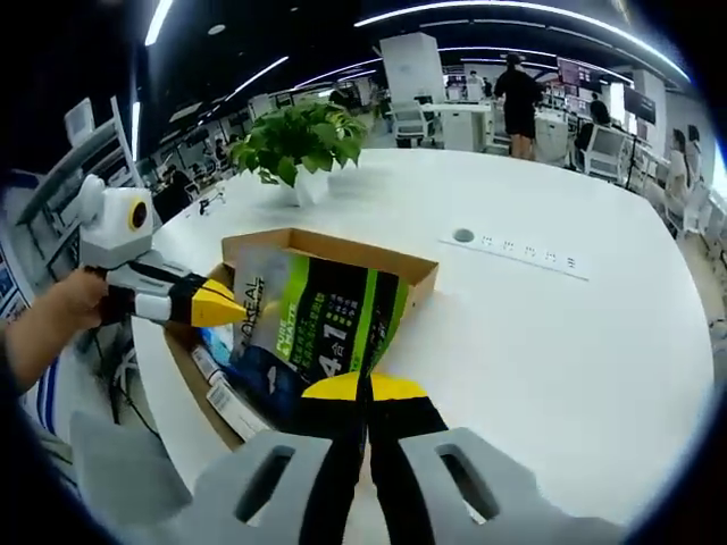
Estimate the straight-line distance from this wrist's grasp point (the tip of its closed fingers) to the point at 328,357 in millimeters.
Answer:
34

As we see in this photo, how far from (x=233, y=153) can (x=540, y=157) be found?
113.57 inches

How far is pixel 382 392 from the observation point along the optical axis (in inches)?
3.34

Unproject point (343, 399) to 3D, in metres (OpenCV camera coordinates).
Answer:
(-0.008, 0.049, 0.081)

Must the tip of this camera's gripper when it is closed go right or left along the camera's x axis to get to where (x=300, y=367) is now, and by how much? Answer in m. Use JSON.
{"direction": "left", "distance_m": 0.054}

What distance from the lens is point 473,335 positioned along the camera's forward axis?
10.38 inches

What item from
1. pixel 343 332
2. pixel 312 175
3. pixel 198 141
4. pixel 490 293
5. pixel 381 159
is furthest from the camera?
pixel 198 141

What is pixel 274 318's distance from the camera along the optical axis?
162 millimetres

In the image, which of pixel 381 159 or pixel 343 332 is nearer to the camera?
pixel 343 332

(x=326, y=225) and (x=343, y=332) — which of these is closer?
(x=343, y=332)

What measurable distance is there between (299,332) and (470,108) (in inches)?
126.79

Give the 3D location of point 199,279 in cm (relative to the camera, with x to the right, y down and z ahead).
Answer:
(-14.6, 1.0, 17.6)

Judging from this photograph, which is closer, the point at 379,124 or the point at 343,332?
the point at 343,332

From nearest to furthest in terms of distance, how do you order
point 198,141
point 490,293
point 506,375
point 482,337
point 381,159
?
point 506,375
point 482,337
point 490,293
point 381,159
point 198,141

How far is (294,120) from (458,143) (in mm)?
2754

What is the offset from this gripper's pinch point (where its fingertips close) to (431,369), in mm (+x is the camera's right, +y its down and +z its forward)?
(64, 59, 117)

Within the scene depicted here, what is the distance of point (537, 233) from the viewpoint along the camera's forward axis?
1.218ft

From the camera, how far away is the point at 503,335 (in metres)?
0.251

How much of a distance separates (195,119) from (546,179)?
714.1cm

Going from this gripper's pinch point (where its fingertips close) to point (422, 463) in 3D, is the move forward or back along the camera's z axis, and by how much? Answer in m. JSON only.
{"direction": "back", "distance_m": 0.083}

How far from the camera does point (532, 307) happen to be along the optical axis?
267 millimetres

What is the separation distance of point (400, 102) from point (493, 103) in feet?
4.154

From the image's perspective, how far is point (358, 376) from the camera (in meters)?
0.101

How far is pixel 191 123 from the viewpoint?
4.153 meters

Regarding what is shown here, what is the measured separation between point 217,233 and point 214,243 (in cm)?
7.9

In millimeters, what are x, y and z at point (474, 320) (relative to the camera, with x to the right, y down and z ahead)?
(141, 67, 279)

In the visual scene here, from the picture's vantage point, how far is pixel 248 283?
0.588 ft
